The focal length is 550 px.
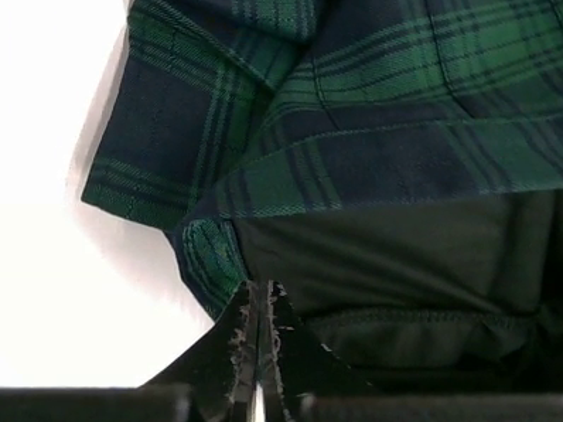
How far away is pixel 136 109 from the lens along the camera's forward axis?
209 mm

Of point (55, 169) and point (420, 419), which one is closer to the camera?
point (420, 419)

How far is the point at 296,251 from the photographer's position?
0.221 m

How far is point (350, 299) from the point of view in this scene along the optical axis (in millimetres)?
233

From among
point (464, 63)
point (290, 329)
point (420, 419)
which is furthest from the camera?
point (464, 63)

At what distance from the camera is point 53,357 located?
0.663 ft

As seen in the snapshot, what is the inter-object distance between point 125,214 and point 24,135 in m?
0.046

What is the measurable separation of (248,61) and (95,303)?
11.4 centimetres

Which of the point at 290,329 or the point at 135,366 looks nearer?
the point at 290,329

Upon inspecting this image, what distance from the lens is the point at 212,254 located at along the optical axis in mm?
203

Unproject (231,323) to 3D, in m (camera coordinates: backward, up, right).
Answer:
(-0.110, -0.023, -0.011)

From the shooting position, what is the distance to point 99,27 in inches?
8.08

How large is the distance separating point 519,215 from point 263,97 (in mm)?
138

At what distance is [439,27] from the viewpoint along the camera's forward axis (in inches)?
8.01

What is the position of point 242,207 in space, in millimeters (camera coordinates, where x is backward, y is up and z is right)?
(-162, 1, -12)

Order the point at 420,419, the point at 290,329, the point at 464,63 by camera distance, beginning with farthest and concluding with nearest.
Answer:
the point at 464,63 → the point at 290,329 → the point at 420,419

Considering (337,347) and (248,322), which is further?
(337,347)

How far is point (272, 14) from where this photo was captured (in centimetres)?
21.8

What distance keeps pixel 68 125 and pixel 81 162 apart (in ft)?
0.047

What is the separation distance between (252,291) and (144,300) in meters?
0.097

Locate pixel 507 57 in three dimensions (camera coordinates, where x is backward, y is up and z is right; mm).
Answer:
(-197, 55, 80)

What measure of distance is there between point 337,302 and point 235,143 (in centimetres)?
7.9

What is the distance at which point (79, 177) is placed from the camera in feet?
0.673
